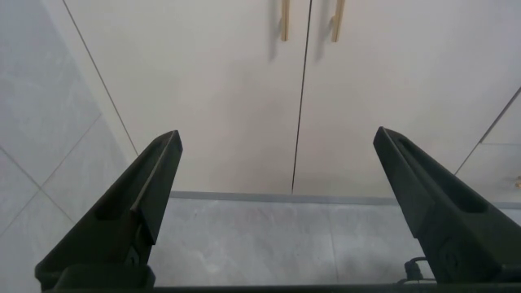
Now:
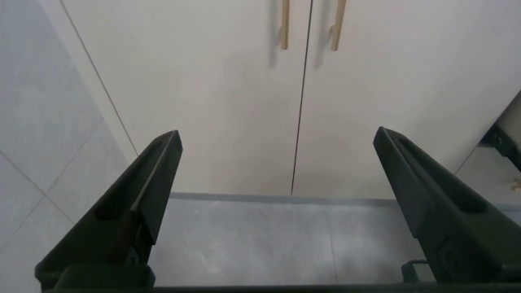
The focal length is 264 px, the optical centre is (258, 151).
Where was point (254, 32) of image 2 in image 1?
[254, 25]
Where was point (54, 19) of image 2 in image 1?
[53, 12]
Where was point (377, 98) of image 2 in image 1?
[378, 92]
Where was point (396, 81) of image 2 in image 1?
[396, 75]
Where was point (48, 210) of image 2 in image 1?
[44, 205]
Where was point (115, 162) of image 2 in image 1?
[113, 159]
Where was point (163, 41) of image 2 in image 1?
[162, 34]
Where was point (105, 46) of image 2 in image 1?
[104, 40]
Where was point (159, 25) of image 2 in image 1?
[159, 17]
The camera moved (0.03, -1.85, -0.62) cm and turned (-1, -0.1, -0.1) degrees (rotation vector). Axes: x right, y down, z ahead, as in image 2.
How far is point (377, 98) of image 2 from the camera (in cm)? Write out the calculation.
Same point in image 1: (378, 92)
Lens distortion: small
Corrected for the turn = (378, 92) rotated by (1, 0.1, 0.1) degrees = (379, 87)
Parallax in y = 87 - 98 = -11 px
Pixels from centre = 87 - 151 = -64 px
Depth = (focal length * move down - pixels from centre * move ahead) / parallax = (264 * (-1.85) - (-64) * (-0.62)) / (-11) = (-488.4 - 39.68) / (-11) = -528.08 / (-11) = 48.0 cm
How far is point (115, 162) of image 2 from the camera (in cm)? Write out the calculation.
Same point in image 1: (113, 159)
Lens distortion: small
Corrected for the turn = (113, 159) rotated by (1, 0.1, 0.1) degrees = (114, 154)
Parallax in y = 154 - 162 = -8 px, too small to triangulate
Estimated depth: about 60.0 cm
